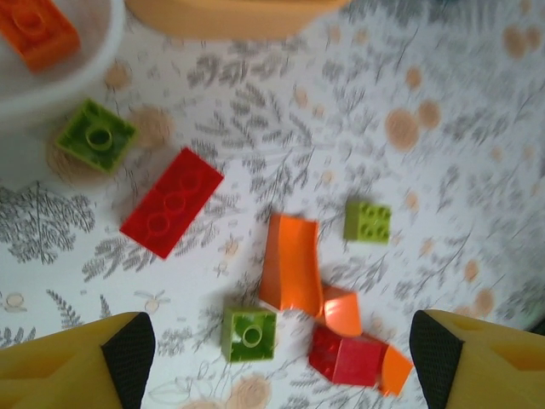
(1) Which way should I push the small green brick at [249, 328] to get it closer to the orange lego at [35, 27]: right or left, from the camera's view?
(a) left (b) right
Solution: a
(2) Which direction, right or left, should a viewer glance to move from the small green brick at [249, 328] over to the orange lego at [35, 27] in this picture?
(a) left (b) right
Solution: a
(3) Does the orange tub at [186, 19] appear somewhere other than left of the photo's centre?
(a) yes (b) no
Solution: b
